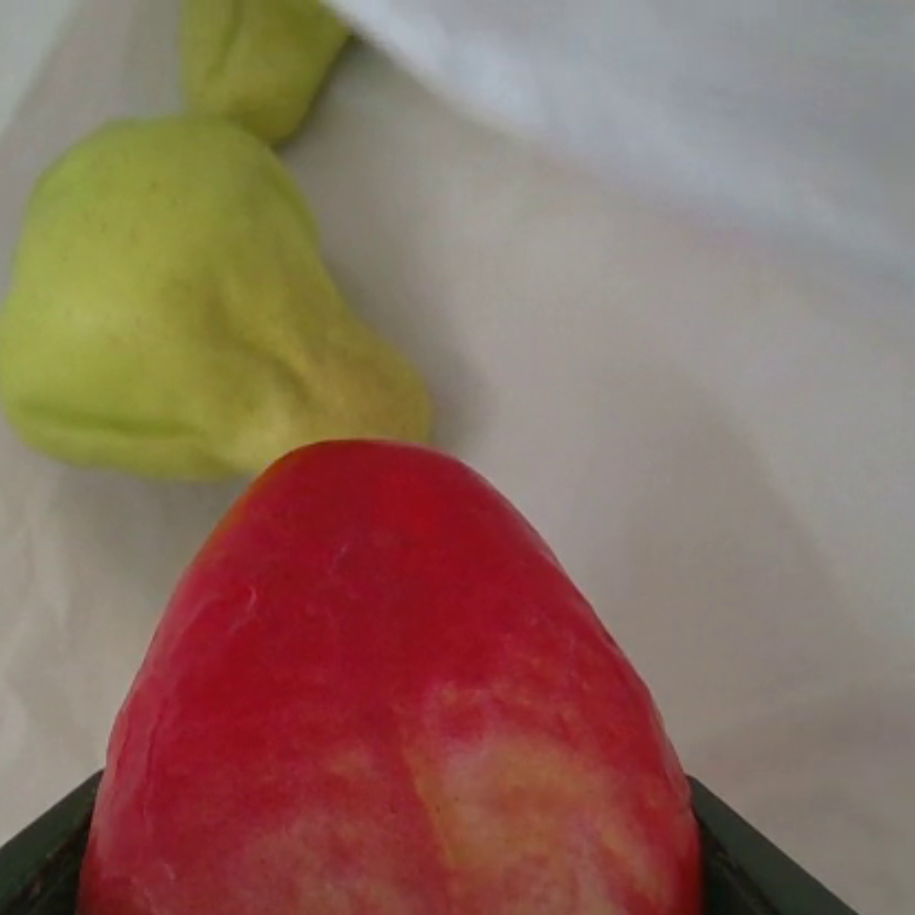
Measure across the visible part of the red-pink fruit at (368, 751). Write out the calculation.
Physical size ≈ 5.1 cm
Edge pixels: (109, 751), (672, 751)
Size in pixels = 672 − 109 = 563 px
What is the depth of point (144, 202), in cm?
14.9
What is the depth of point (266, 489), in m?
0.09
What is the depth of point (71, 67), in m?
0.25
